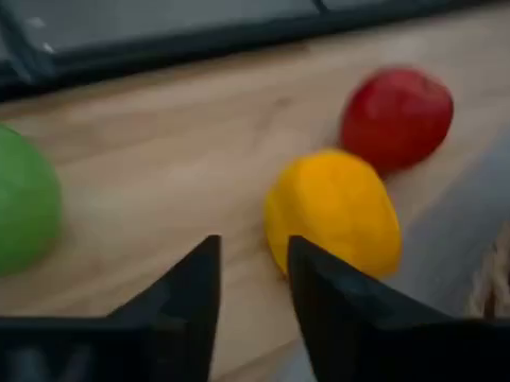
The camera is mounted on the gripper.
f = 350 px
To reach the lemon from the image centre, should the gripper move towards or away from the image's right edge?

Towards.

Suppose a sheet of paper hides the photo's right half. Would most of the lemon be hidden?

Yes.

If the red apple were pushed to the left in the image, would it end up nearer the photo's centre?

Yes.

